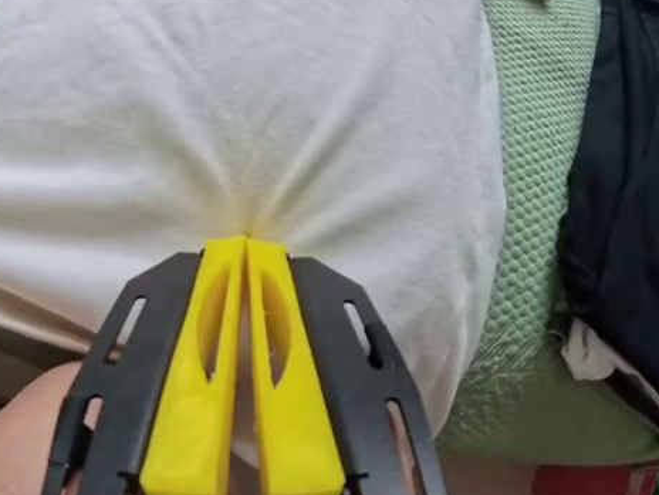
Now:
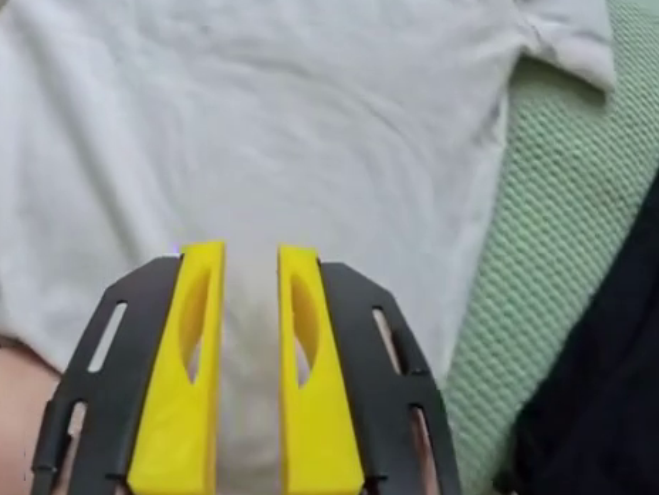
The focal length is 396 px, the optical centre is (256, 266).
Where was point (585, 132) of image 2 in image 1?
[534, 24]
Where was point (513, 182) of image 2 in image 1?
[497, 55]
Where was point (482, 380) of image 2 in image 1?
[521, 216]
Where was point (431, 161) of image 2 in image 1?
[433, 29]
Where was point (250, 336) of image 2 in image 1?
[298, 182]
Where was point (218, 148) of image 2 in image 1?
[231, 2]
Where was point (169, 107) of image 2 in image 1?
out of view
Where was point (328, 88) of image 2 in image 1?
out of view
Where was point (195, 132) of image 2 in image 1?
out of view
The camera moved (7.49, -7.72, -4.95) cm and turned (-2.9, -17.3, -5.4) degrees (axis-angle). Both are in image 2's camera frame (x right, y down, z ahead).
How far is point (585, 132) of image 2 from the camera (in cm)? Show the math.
In image 1: (534, 24)
Lens distortion: too large to triangulate
Depth ≈ 18.1 cm
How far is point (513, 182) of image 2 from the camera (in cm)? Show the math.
In image 1: (497, 55)
Lens distortion: too large to triangulate
Depth ≈ 18.9 cm
